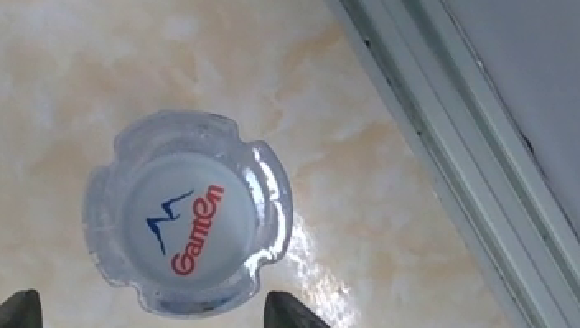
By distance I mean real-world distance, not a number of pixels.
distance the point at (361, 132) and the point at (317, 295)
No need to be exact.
81 mm.
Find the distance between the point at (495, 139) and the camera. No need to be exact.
372 mm.
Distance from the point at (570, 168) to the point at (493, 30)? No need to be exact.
75 mm.
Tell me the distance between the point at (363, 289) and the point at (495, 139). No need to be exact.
99 mm.
